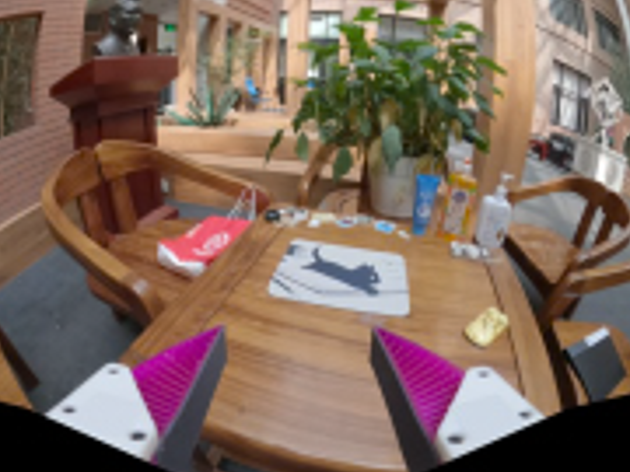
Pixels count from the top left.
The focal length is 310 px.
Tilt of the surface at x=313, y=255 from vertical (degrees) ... 90 degrees
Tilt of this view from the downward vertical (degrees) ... 61 degrees
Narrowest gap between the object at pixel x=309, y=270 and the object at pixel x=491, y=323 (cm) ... 11.3 cm
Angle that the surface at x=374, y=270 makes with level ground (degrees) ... 2 degrees
